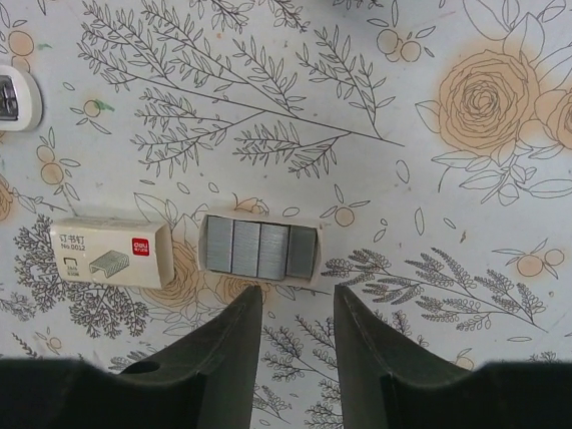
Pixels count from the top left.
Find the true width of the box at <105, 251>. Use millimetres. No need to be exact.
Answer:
32 millimeters
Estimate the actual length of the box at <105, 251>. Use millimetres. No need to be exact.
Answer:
57 millimeters
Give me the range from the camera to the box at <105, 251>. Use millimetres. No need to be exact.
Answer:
189 millimeters
